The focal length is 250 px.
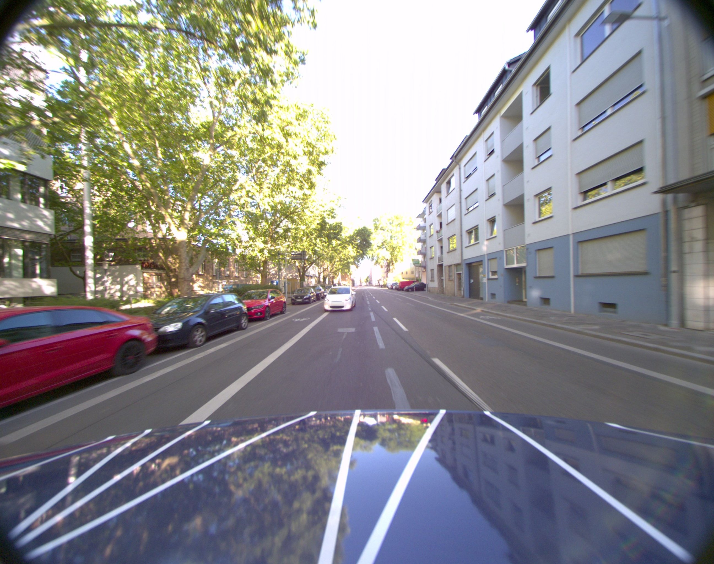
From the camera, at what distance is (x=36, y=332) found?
361 centimetres

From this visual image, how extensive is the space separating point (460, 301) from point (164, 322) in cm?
1941

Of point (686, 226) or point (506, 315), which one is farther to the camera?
point (506, 315)

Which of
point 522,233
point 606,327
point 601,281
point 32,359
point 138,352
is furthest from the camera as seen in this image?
point 522,233

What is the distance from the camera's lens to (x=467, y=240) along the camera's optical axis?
837 inches

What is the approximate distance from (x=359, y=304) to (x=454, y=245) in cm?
1361

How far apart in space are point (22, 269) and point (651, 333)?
32011 millimetres

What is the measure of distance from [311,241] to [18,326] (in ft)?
91.3

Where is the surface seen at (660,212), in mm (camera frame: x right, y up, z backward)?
(8826, 2114, -7320)

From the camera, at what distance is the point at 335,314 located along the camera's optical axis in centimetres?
1408

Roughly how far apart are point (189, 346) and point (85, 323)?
2.45 m

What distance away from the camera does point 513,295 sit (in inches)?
613

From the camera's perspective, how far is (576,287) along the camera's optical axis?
10.3 metres

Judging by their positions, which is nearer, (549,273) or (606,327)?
(606,327)

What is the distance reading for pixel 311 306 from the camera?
19.5m

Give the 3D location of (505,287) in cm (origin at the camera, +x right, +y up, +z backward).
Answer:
(912, -18, -1559)

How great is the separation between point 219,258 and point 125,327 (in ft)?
114

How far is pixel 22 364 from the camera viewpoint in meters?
3.31

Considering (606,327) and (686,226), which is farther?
(606,327)

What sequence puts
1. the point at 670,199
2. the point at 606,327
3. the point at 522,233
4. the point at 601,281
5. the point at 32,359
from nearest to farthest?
the point at 32,359
the point at 670,199
the point at 606,327
the point at 601,281
the point at 522,233

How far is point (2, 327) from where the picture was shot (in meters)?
3.34

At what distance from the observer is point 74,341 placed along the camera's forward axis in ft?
13.1

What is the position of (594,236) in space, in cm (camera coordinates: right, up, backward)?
(892, 180, -948)
